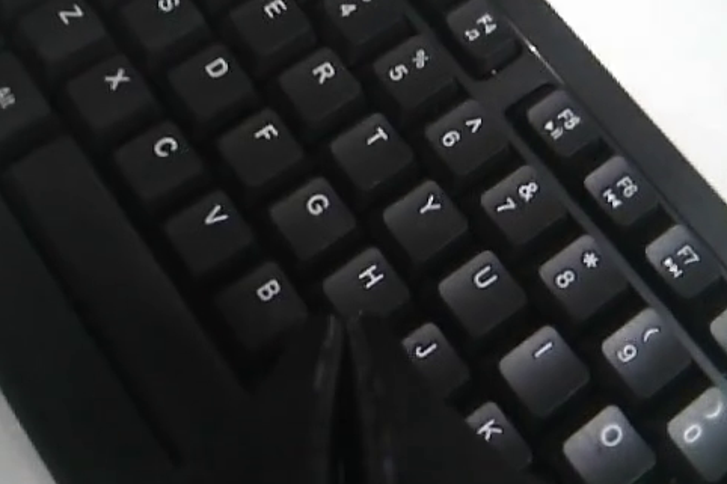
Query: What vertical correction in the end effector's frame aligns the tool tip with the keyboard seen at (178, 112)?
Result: Up 3.5 cm.
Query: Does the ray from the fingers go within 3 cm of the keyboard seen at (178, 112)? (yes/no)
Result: No.
